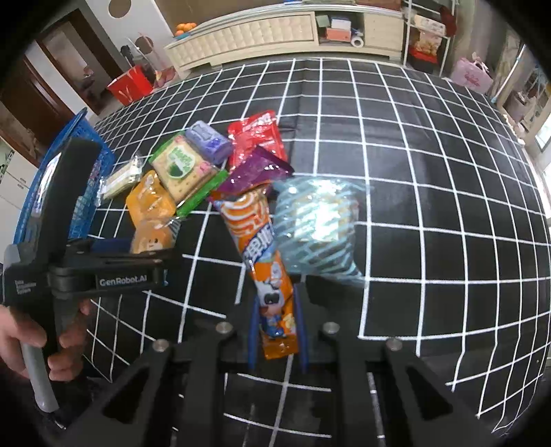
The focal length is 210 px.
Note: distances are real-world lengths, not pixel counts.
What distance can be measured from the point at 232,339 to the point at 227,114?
0.948 ft

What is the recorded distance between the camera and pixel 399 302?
0.140 metres

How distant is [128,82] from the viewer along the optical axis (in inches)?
46.16

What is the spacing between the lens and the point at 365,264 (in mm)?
157

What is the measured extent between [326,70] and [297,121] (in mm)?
155

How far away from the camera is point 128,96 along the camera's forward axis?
1.324 metres

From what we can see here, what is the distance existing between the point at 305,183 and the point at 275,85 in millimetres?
228

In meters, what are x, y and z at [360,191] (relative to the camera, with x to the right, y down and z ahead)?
(0.076, -0.039, 0.178)

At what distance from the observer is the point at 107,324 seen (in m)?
0.182

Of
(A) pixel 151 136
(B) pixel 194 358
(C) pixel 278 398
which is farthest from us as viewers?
(A) pixel 151 136

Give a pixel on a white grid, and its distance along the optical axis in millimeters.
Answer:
(430, 172), 171 millimeters

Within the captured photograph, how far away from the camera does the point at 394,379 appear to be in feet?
0.157

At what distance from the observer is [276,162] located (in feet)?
0.649

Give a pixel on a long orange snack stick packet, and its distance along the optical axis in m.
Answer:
[265,261], 0.105 m

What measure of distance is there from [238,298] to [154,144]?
28.1 cm

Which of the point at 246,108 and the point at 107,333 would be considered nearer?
the point at 107,333

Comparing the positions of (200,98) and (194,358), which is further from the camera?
(200,98)

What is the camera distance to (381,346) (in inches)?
2.65

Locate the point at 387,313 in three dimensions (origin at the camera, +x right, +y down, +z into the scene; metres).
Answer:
(0.086, 0.062, 0.139)
